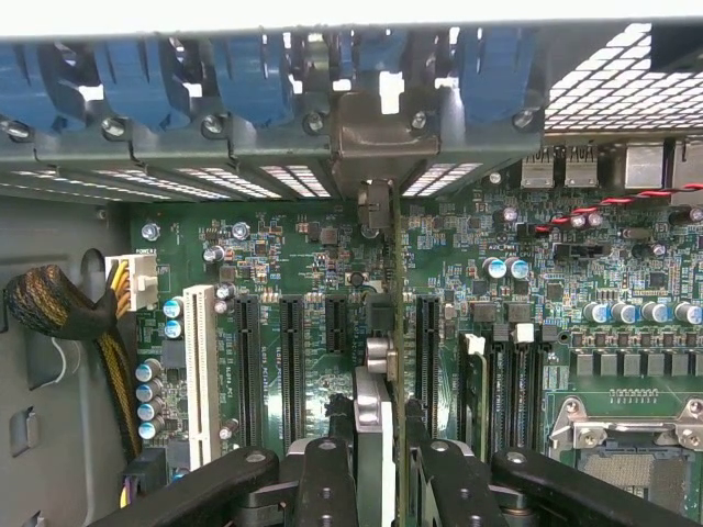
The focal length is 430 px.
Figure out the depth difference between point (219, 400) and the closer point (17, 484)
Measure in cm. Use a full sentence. Relative to the camera, point (219, 400) is deeper than point (17, 484) by 5.9 cm.
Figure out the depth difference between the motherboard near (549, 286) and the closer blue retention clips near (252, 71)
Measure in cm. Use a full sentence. Relative to the camera, the motherboard near (549, 286) is deeper than the blue retention clips near (252, 71) by 12.4 cm.
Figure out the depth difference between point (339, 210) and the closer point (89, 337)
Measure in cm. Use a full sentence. Relative to the camera, point (339, 210) is deeper than point (89, 337) by 4.9 cm.
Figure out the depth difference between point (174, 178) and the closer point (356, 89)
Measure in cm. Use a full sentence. Relative to the camera, point (174, 178) is deeper than point (356, 89) by 3.1 cm.
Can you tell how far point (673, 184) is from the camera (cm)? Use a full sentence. The image puts point (673, 184) at a depth of 16.4 cm.
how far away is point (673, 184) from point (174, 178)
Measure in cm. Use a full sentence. distance from point (174, 178) to point (673, 184) is roughly 17.8 cm
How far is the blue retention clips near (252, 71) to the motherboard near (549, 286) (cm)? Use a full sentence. The Euclidean distance from the blue retention clips near (252, 71) to the motherboard near (549, 286) measures 16.9 cm.
